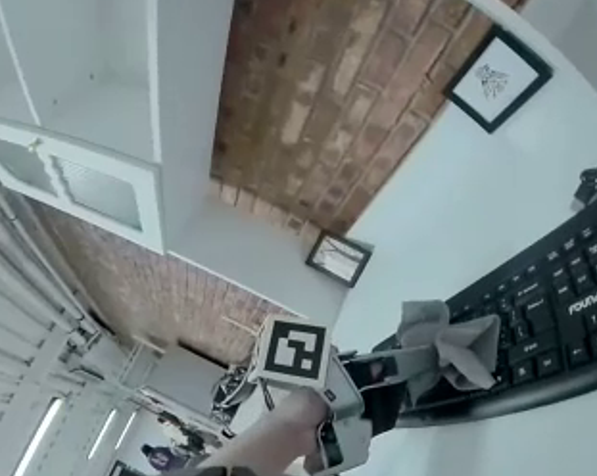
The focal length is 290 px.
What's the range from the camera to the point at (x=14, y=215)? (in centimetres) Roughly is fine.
131 centimetres

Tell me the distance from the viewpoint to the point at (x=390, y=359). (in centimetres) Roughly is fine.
27 centimetres

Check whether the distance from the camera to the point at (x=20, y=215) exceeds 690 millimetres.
yes

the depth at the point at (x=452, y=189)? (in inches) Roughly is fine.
22 inches

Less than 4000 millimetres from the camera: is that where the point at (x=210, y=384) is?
yes

